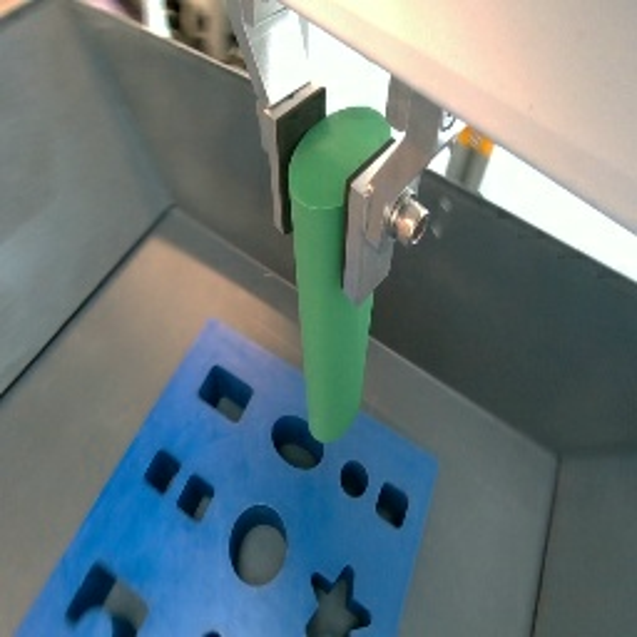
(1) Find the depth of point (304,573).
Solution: Around 28 centimetres.
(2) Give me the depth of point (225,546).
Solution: Around 29 centimetres.
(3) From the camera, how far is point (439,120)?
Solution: Around 9 centimetres.
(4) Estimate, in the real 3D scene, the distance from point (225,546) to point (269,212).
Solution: Around 26 centimetres.
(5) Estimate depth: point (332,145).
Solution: Around 13 centimetres.
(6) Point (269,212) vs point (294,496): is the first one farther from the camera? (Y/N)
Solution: Y.
